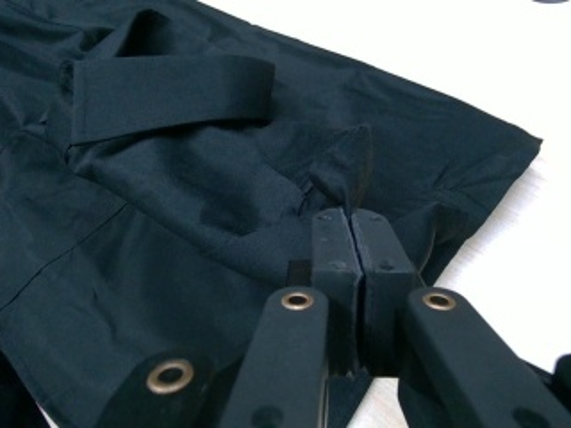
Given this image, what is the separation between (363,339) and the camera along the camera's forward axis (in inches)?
3.23

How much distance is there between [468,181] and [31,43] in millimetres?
347

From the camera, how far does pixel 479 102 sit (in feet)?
0.945

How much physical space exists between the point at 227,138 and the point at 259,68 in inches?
2.19

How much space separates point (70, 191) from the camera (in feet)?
1.087

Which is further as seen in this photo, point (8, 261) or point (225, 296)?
point (8, 261)

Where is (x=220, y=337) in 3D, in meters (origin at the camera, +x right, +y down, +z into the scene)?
(-0.039, 0.075, 0.236)

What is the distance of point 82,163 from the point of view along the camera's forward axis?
23.8 centimetres

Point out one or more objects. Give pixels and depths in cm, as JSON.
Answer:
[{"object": "shirt", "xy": [202, 179], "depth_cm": 23.2}]

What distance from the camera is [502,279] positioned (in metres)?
0.217

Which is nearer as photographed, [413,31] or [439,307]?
[439,307]

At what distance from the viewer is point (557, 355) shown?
0.192 m

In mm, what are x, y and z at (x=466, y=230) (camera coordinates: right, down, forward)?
(111, 10, 229)

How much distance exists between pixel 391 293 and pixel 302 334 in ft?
0.078

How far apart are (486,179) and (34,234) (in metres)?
0.333

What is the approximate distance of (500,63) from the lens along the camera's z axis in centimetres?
30.4

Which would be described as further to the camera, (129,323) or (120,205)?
(120,205)

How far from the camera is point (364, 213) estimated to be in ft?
0.397
